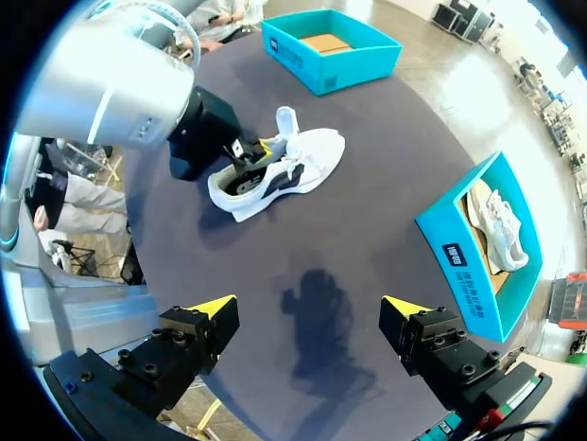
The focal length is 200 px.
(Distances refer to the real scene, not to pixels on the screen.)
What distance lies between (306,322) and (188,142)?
0.366 m

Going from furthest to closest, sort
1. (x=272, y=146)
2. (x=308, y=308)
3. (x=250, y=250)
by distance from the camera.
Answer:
(x=250, y=250) > (x=308, y=308) > (x=272, y=146)

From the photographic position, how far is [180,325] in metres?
0.065

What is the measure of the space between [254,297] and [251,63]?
0.722 m

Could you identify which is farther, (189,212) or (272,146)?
(189,212)

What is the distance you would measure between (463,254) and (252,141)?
1.374ft

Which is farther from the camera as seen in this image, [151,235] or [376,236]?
[151,235]

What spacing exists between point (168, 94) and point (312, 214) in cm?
33.7

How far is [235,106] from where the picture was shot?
482mm

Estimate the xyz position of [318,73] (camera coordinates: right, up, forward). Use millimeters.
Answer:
(52, 366, 393)

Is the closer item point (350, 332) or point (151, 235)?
point (350, 332)

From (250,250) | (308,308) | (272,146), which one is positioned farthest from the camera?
(250,250)

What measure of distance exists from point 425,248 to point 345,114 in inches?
15.30

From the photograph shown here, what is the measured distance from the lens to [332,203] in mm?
408

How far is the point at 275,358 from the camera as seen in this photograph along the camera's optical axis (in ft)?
1.144

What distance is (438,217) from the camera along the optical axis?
12.02 inches

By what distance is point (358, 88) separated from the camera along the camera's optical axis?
1.558 feet

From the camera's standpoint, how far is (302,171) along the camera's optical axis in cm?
36.8

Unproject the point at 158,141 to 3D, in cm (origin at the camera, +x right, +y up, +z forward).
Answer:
(-12.3, 7.1, 13.9)

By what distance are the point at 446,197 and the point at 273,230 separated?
38.3cm

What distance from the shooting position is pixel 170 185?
445 millimetres

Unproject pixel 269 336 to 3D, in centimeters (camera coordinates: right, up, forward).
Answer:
(-5.3, -23.8, 36.0)

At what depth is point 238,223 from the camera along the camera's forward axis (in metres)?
0.412
